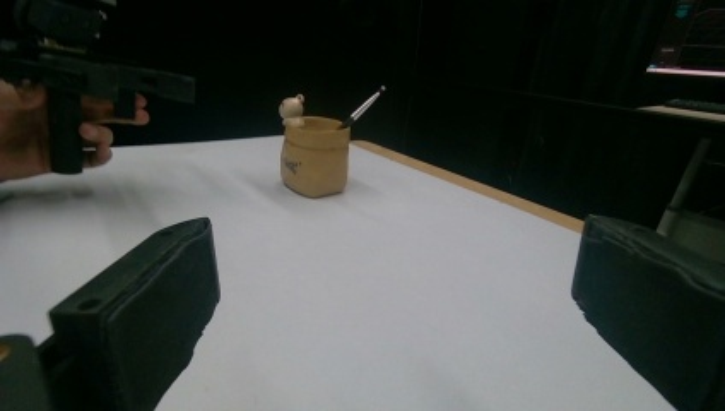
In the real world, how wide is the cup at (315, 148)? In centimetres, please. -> 7.6 cm.
